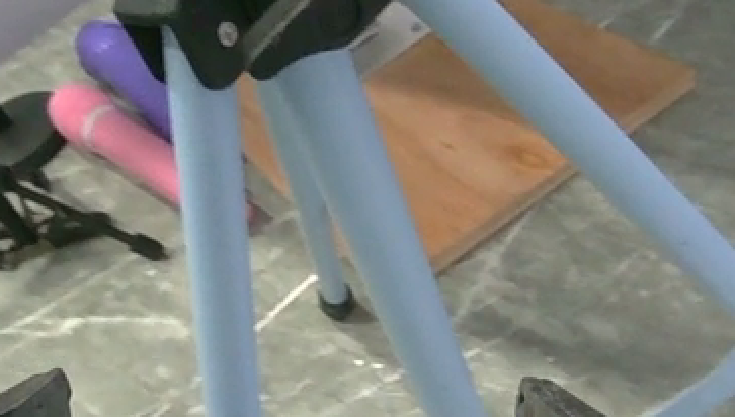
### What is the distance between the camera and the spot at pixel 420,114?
568 millimeters

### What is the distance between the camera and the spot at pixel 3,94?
811 millimeters

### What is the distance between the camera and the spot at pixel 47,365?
528 millimeters

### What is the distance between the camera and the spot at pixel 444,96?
575 millimeters

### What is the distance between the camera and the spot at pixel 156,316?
528 millimeters

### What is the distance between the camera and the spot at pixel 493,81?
194 millimeters

